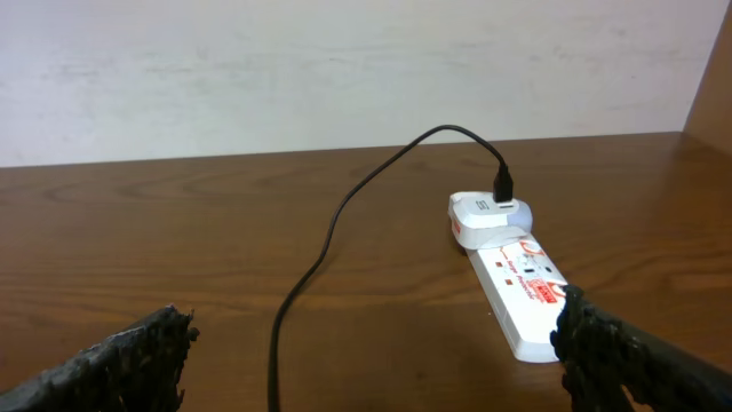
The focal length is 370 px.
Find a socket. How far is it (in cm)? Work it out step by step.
Pixel: (520, 280)
Opposite edges: (494, 314), (565, 281)
Span in pixels = √((565 − 494)² + (314 − 281)²) = 78 px
Actual span ≈ 6.6 cm
Depth = focal length × actual span ÷ span in pixels = 370 × 6.6 ÷ 78 = 31.3 cm
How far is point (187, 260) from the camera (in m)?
0.390
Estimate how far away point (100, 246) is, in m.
0.420
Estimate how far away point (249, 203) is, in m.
0.483
